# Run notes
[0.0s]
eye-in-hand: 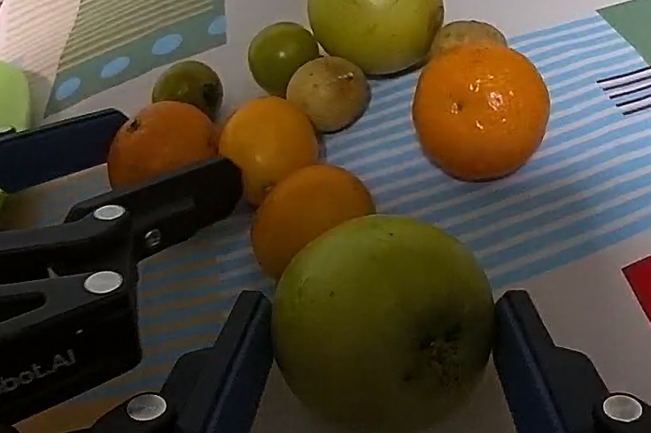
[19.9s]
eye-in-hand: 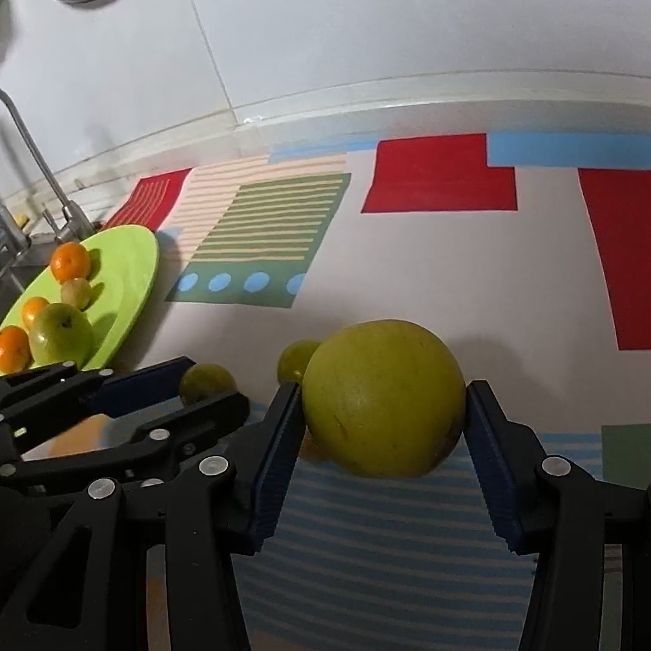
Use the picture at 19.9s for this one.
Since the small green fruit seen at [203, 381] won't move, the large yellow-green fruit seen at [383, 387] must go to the left in the image to meet it.
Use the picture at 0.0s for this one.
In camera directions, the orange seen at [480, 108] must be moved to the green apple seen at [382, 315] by 0.03 m to the left, 0.04 m down and 0.05 m back.
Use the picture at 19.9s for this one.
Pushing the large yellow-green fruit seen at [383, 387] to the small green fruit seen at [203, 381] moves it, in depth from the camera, farther
